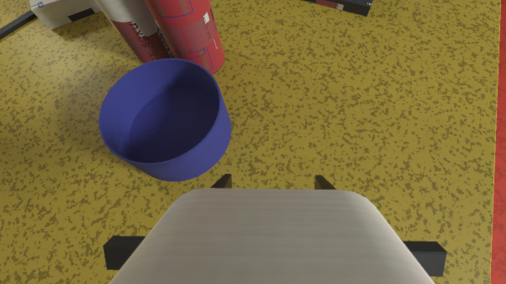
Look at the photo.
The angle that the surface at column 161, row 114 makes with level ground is 0°.
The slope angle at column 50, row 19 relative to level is 90°.
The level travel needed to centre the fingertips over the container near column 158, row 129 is 5.0 in.
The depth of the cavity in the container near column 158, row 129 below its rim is 1.7 in.
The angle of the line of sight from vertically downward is 24°.
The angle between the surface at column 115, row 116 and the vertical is 0°.
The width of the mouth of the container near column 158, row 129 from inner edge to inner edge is 3.9 in.
